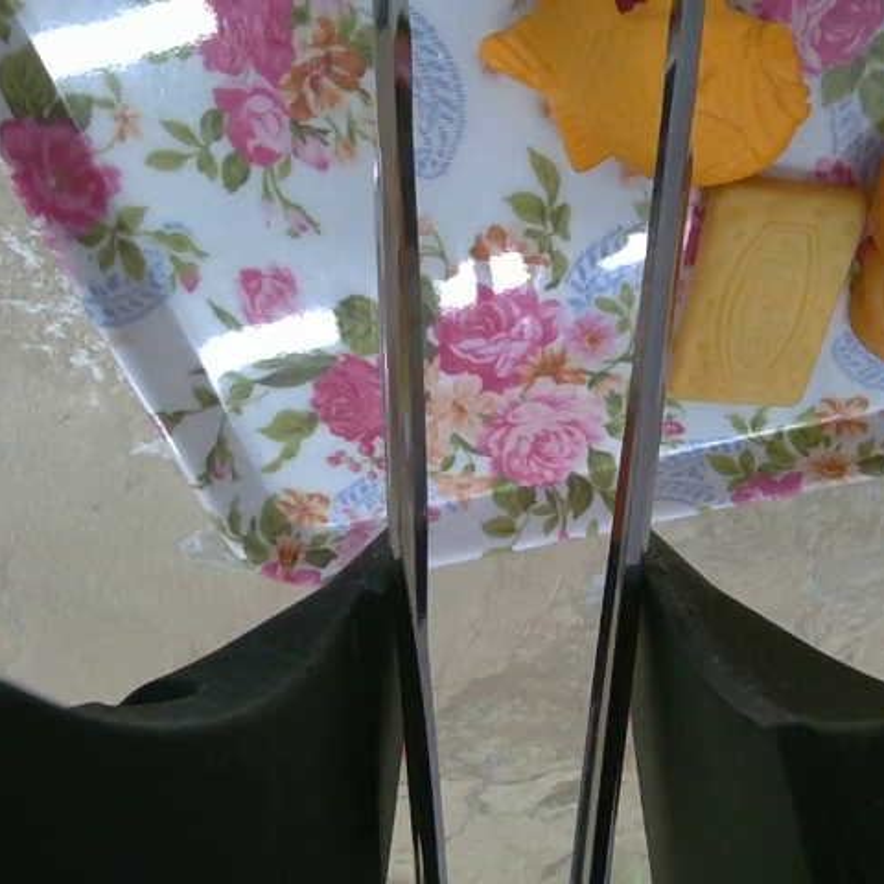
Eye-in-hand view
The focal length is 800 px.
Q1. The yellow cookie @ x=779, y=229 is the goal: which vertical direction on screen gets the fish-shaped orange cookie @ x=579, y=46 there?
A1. down

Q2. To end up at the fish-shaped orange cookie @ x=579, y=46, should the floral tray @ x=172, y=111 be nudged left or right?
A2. right

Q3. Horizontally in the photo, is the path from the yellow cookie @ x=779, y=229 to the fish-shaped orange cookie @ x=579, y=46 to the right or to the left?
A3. left

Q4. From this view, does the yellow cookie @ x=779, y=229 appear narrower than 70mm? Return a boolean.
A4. true

